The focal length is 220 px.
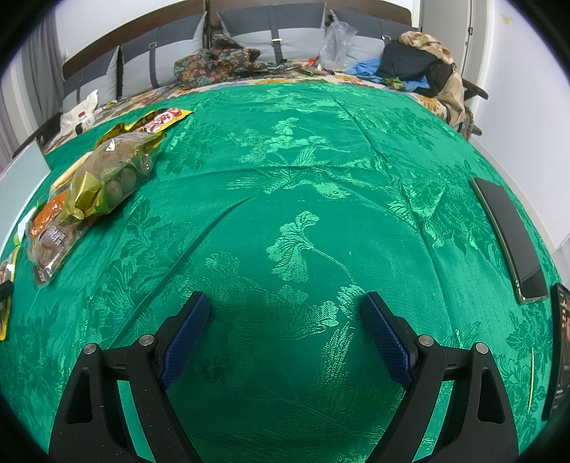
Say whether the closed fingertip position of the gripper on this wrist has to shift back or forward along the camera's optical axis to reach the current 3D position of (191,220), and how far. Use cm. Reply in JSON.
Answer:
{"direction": "forward", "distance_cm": 2.7}

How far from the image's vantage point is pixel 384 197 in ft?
0.550

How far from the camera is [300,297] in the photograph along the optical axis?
0.120m

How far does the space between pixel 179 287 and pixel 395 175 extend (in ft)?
0.679

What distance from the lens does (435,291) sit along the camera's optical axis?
11.5cm

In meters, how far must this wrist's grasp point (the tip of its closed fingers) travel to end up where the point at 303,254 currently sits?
0.029

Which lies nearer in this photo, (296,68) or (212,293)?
(212,293)

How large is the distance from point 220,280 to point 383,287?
99 millimetres

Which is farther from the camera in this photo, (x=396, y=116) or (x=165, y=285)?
(x=396, y=116)

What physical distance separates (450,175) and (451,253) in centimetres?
12.4

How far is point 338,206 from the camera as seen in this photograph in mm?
161

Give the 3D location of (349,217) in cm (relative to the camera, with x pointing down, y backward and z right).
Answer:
(-1.4, -15.5, 5.0)

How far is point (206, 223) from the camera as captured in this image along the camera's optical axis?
154mm

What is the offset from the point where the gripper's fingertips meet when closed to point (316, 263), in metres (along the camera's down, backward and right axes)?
(-0.019, -0.004, 0.020)

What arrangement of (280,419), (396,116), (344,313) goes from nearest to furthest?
(280,419), (344,313), (396,116)

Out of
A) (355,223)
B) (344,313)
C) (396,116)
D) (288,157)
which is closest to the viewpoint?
(344,313)

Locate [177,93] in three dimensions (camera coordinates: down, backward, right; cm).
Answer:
(-58.4, -68.9, -42.7)

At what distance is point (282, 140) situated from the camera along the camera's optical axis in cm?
22.7

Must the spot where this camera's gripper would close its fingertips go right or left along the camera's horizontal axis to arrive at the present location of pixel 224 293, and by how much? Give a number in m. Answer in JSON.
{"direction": "left", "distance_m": 0.034}

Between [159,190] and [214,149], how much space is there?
0.078 metres

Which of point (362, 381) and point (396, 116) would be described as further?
point (396, 116)

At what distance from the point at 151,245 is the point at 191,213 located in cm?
4.0

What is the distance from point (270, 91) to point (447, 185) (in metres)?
0.352

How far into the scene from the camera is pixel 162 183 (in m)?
0.187

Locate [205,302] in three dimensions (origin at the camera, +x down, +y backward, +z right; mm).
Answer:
(35, -107, -40)

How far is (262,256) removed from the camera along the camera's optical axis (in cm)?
13.7

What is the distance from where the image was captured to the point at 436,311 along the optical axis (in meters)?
0.107
